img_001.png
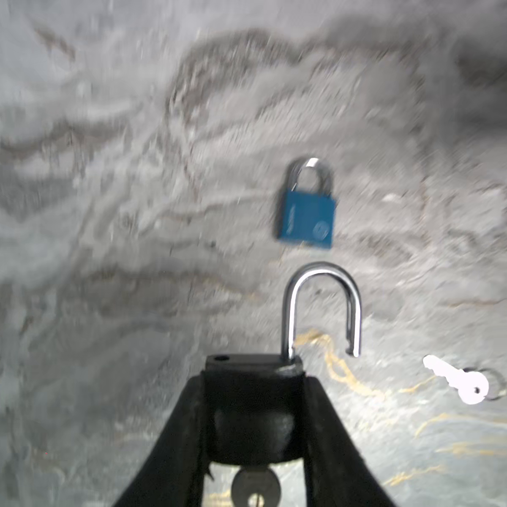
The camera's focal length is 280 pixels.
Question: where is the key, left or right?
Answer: right

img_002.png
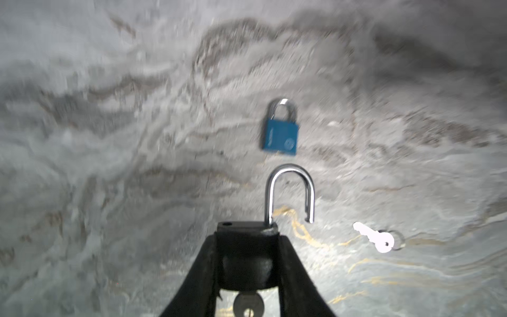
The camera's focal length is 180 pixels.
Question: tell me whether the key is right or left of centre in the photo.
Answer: right

